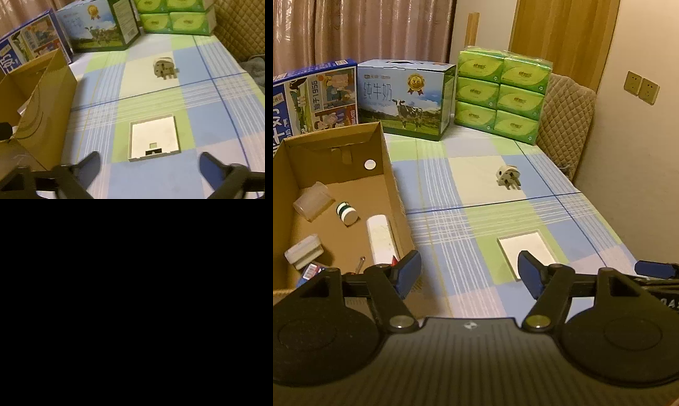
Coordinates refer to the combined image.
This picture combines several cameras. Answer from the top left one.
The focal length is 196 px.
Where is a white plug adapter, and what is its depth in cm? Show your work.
Location: (165, 69)
Edge pixels: (153, 70), (175, 66)
Apparent size = √((175 - 153)² + (70 - 66)²) = 22 px
Physical size ≈ 5.2 cm
Depth = focal length × physical size / apparent size = 196 × 5.2 / 22 = 46.3 cm
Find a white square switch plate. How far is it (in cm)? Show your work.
Location: (154, 138)
Edge pixels: (129, 142), (177, 133)
Apparent size = √((177 - 129)² + (142 - 133)²) = 49 px
Physical size ≈ 8.8 cm
Depth = focal length × physical size / apparent size = 196 × 8.8 / 49 = 35.2 cm
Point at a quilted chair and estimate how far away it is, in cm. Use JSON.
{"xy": [247, 13], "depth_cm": 67.8}
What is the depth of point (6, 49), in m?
0.558
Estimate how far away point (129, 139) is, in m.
0.361
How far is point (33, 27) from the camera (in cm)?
56.0
